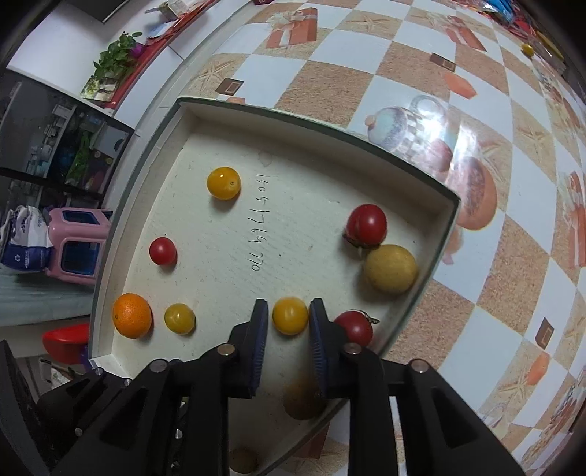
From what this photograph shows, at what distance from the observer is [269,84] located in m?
0.156

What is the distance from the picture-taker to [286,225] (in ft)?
0.448

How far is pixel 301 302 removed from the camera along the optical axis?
128 mm

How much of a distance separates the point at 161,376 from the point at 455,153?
19.8cm

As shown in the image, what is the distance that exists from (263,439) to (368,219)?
0.178 m

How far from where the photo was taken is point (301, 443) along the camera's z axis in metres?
0.094

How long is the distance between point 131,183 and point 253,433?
0.224m

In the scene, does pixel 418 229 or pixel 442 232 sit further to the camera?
pixel 418 229

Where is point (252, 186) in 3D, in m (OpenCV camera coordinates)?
(-0.023, -0.042, 0.145)

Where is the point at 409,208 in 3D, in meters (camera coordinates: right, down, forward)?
(0.071, -0.025, 0.117)

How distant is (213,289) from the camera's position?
14.8 centimetres

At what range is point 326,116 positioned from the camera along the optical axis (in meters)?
0.140

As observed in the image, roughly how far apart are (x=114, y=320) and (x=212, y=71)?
0.839 ft

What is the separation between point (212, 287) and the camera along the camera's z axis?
0.487 ft

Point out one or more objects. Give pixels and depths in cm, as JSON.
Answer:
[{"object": "bigger red tomato", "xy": [367, 223], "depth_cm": 10.5}]

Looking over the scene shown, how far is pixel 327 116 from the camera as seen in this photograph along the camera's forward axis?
5.51 inches

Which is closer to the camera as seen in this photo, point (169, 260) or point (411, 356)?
point (411, 356)

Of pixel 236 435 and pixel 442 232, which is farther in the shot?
pixel 236 435
